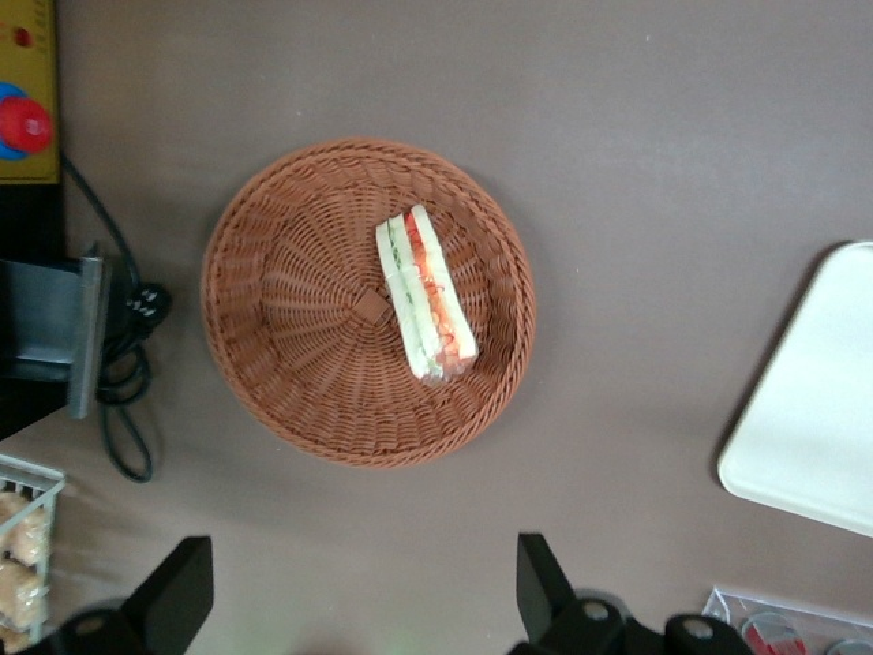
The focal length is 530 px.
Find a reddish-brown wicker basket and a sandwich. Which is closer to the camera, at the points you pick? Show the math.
Reddish-brown wicker basket: pixel (302, 324), depth ≈ 50.4 cm
Sandwich: pixel (441, 347), depth ≈ 38.4 cm
Compare the depths: 38.4 < 50.4
Closer: sandwich
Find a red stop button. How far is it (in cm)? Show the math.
Position in the image: (25, 123)
Opposite edges: (26, 98), (26, 152)
Apparent span = 152 - 98 = 54 px
Physical span ≈ 4.1 cm
Distance from the camera = focal length · physical span / apparent span = 530 · 4.1 / 54 = 40.2 cm
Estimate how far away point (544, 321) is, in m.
0.502
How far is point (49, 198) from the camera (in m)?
0.484
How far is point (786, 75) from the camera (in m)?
0.429
